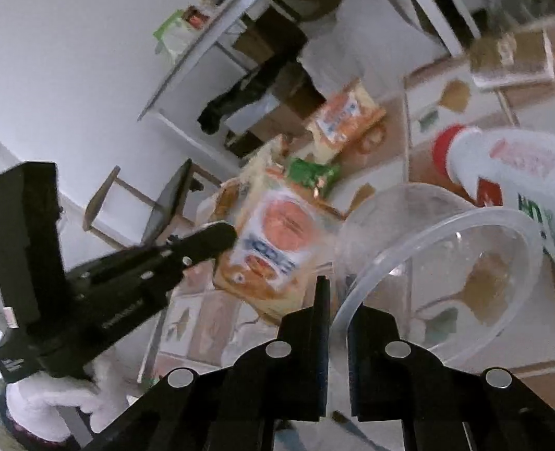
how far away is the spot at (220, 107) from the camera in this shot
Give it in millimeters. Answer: approximately 1290 millimeters
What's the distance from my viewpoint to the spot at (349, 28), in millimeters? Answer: approximately 1072 millimeters
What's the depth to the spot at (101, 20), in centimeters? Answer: approximately 162 centimeters
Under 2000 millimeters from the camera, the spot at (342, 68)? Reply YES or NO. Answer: YES
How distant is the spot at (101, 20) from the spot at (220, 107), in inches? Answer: approximately 54 inches
